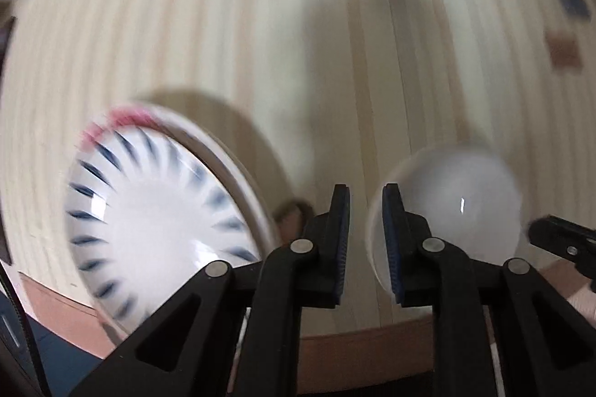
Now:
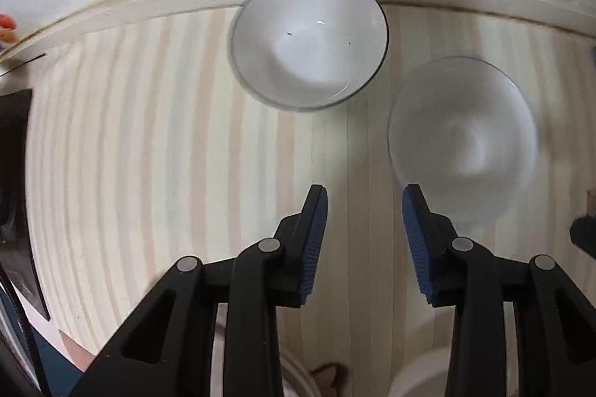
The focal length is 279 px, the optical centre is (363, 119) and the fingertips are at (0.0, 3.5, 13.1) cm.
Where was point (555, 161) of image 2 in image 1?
[507, 14]
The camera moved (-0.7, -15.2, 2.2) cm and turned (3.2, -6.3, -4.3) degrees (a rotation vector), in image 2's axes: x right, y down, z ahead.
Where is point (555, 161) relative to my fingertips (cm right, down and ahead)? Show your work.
Match in image 1: (507, 14)
Lens distortion: too large to triangulate
Estimated depth ≈ 25.9 cm
Right of the camera ≈ 21.7 cm
Down from the camera ≈ 4.8 cm
From the fingertips = (right, down, depth) - fingertips = (21.7, 4.8, 25.9) - (0.0, 3.5, 13.1) = (21.7, 1.3, 12.8) cm
If I closed now, would that point be between the fingertips? no
